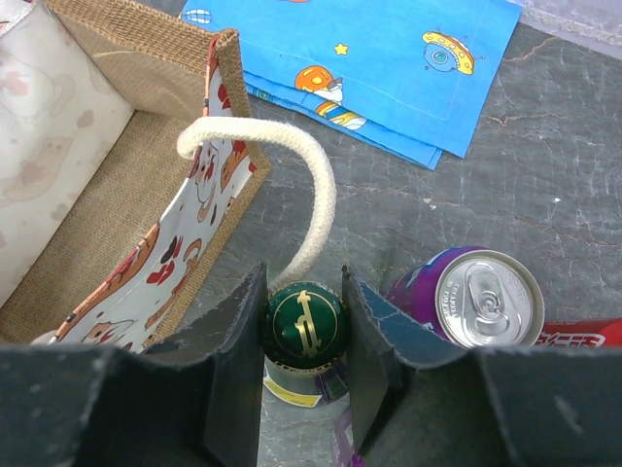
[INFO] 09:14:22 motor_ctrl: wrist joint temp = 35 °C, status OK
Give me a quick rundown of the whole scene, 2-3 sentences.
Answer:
Dark gripper jaws are around an item with a round green top and a gold emblem, over a grey stone-like surface. An open woven bag with a cartoon print and a rope handle is on the left, and a folded blue piece with space-themed prints is at the top. A purple drinks can stands on the right, with a red item at the frame edge.
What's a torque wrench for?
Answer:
It tightens a fastener to a set torque.
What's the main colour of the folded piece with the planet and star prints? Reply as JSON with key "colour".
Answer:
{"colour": "blue"}
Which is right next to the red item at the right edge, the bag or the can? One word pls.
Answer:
Can
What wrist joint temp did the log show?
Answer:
35 °C
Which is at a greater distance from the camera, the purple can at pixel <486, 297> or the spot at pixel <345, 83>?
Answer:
My answer is the spot at pixel <345, 83>.
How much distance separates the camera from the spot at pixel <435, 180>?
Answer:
Roughly 32.0 centimeters from the viewpoint.
